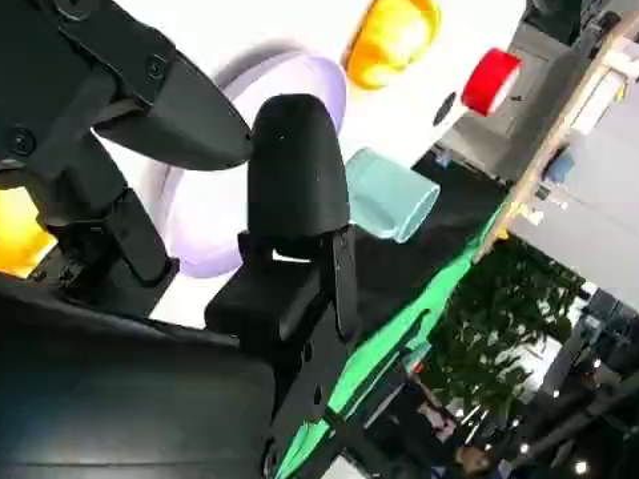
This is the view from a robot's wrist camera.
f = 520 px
**Question:** Would you say pixel (565, 212) is behind pixel (509, 461), depth-wise, from the camera's view? True or false?
**Answer:** False

**Question:** Work out how far pixel (345, 101) is from the camera's viewpoint. Answer in a sentence.
**Answer:** The depth is 0.43 metres.

**Question:** What's the distance to the plate @ (196, 212) from the camera position? Answer in a sentence.
**Answer:** It's about 0.37 metres away.

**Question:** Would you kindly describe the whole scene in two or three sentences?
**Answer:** The view is tilted, with a black gripper in the foreground over a white tabletop that holds a lavender plate, a teal cup, a yellow object and a red roll-shaped item. Beyond the table there are black and bright green materials and a wooden-edged surface with small items on it. Green foliage and a dark area with small bright lights appear in the background.

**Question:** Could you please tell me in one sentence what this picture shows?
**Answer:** A black robotic gripper is held over a white surface with a pale purple plate, a translucent teal cup and a few other colourful items on it.

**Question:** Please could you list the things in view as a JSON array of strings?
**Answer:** ["black robotic gripper", "lavender plate", "translucent teal cup", "yellow object", "red roll-shaped item", "white tabletop", "bright green material", "wooden-edged surface", "green foliage"]

